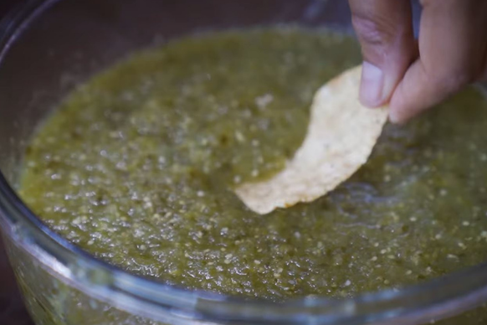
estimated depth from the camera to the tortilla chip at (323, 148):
38.3 centimetres
